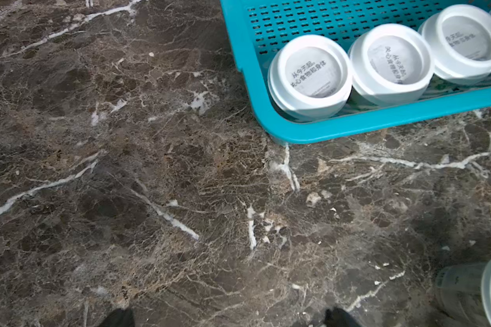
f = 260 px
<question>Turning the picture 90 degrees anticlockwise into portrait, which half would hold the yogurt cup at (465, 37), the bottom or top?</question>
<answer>Top</answer>
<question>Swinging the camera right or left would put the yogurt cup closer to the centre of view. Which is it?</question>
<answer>Right</answer>
